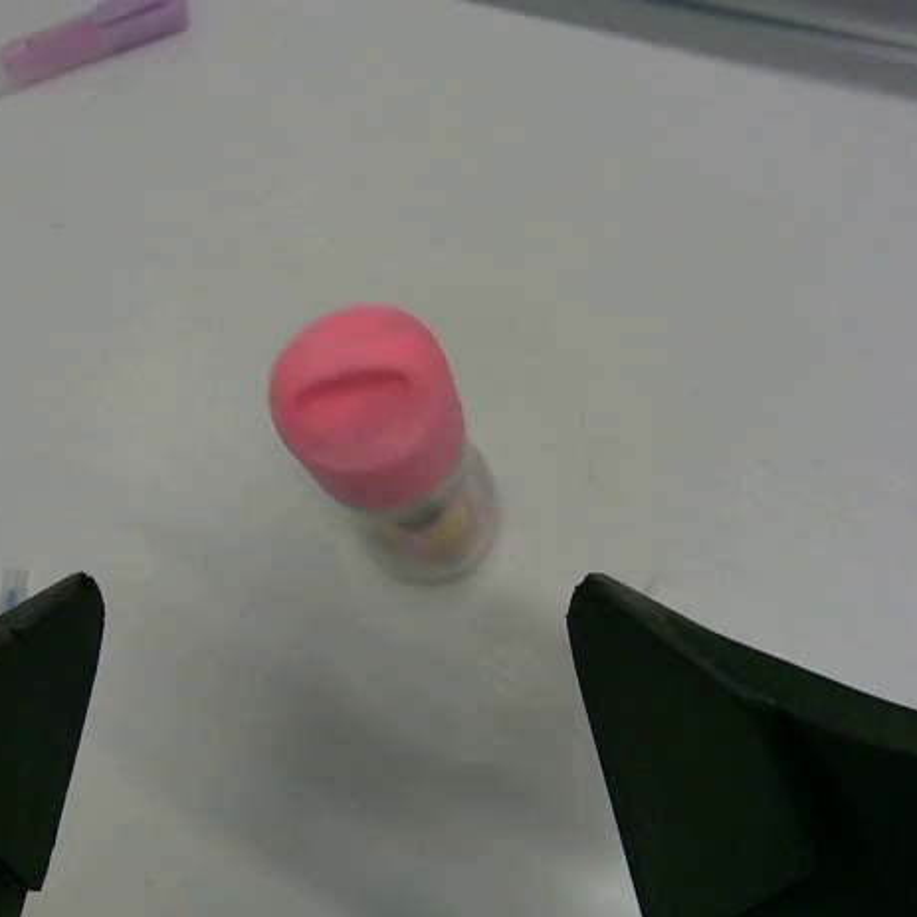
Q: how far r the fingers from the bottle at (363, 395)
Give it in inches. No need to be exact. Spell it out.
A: Two inches.
